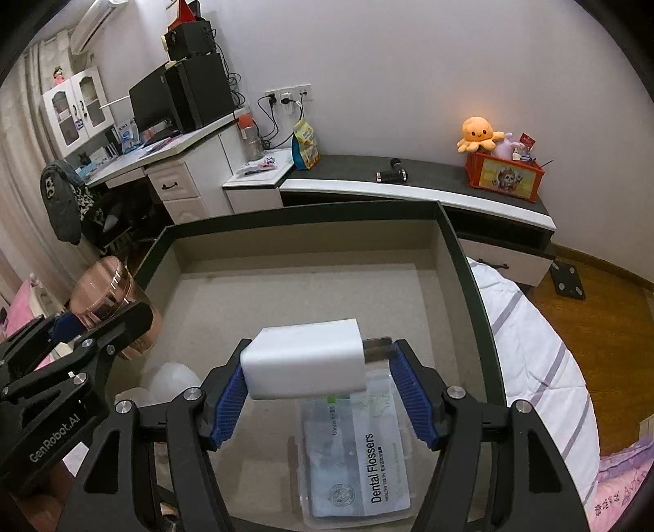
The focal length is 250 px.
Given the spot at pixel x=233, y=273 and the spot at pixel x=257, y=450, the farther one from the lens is the spot at pixel x=233, y=273.
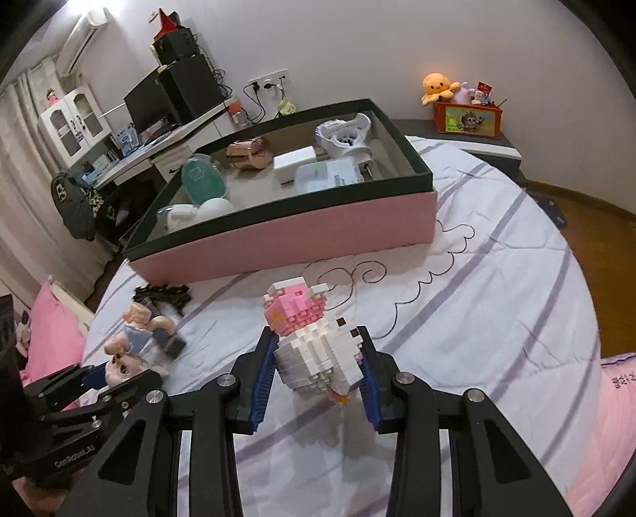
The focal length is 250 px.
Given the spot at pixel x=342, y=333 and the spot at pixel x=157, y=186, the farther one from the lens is the spot at pixel x=157, y=186.
